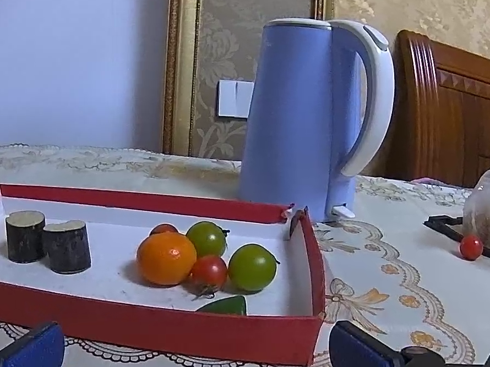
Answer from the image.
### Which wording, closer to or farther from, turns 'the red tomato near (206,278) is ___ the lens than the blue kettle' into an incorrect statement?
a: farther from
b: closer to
a

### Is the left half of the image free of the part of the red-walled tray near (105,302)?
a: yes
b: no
b

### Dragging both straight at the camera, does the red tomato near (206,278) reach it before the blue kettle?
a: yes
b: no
a

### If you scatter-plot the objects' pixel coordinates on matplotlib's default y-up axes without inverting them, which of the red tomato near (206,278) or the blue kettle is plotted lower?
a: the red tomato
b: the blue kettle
b

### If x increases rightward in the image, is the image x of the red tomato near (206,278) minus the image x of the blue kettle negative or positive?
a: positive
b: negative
b

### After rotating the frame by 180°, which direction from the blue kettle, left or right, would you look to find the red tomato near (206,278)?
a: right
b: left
a

